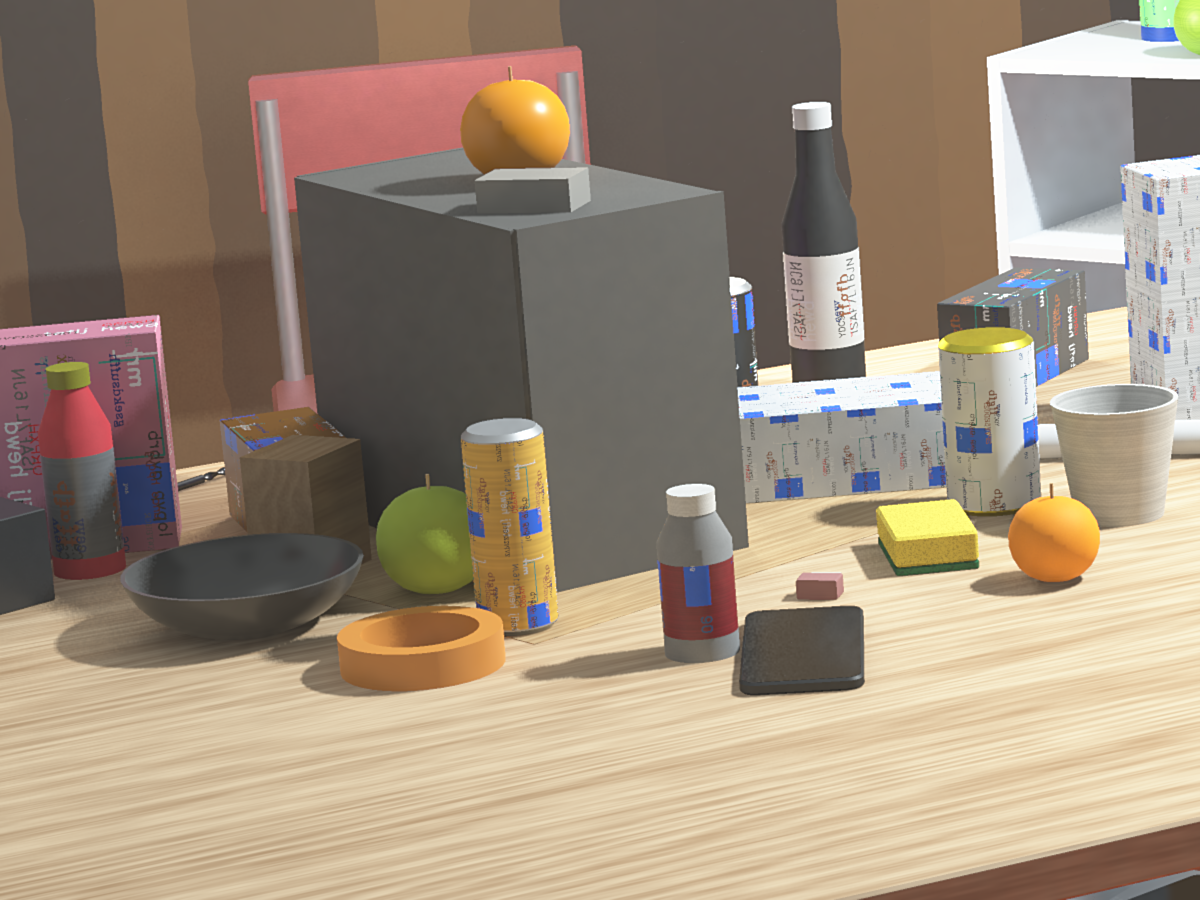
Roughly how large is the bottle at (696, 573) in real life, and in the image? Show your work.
Physical span ≈ 11.2 cm
Edges: (689, 484), (703, 662)
Span in the image = sqrt((703 - 689)^2 + (662 - 484)^2) = 179 px
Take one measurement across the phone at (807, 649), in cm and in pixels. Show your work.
Physical span ≈ 7.5 cm
Edges: (742, 653), (863, 646)
Span in the image = sqrt((863 - 742)^2 + (653 - 646)^2) = 121 px
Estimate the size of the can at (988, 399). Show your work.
Physical span ≈ 13.1 cm
Edges: (984, 328), (995, 515)
Span in the image = sqrt((995 - 984)^2 + (515 - 328)^2) = 187 px
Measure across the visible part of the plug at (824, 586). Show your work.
Physical span ≈ 3.1 cm
Edges: (796, 586), (843, 586)
Span in the image = 843 - 796 = 47 px
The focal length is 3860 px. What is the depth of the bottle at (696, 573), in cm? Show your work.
Depth = focal length * physical span / span in the image = 3860 * 11.2 / 179 = 241.5 cm
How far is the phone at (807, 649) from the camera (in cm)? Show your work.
Depth = focal length * physical span / span in the image = 3860 * 7.5 / 121 = 239.3 cm
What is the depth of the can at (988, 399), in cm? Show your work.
Depth = focal length * physical span / span in the image = 3860 * 13.1 / 187 = 270.4 cm
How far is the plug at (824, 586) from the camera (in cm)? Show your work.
Depth = focal length * physical span / span in the image = 3860 * 3.1 / 47 = 254.6 cm
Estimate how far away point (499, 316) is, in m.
2.56
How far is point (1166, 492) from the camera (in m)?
2.66
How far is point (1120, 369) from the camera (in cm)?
309.3
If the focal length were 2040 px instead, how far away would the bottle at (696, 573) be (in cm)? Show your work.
Depth = focal length * physical span / span in the image = 2040 * 11.2 / 179 = 127.6 cm
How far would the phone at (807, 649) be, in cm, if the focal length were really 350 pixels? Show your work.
Depth = focal length * physical span / span in the image = 350 * 7.5 / 121 = 21.7 cm
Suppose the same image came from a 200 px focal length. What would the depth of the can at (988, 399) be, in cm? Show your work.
Depth = focal length * physical span / span in the image = 200 * 13.1 / 187 = 14.0 cm
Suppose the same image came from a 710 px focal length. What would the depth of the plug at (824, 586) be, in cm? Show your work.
Depth = focal length * physical span / span in the image = 710 * 3.1 / 47 = 46.8 cm
